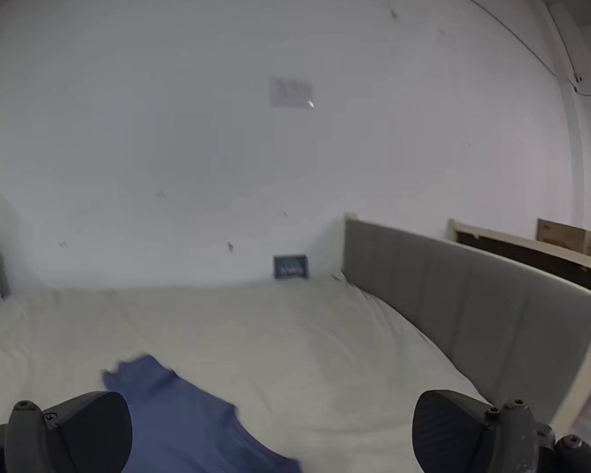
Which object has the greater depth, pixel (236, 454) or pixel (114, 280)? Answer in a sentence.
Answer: Between pixel (114, 280) and pixel (236, 454), the one that lies farther from the camera is pixel (114, 280).
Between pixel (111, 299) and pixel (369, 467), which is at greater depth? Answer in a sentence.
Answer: Of pixel (111, 299) and pixel (369, 467), the one sitting further away is pixel (111, 299).
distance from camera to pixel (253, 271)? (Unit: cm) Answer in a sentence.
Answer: Pixel (253, 271) sits 129.3 cm from the camera.
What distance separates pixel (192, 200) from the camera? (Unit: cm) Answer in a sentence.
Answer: Pixel (192, 200) is at a depth of 117.4 cm.
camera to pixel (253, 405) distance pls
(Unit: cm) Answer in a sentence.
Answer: From the look of it, pixel (253, 405) is 44.3 cm from the camera.
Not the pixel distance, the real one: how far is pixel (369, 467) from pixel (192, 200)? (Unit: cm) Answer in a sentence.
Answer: Taking depth into account, pixel (369, 467) and pixel (192, 200) are 123.2 cm apart.
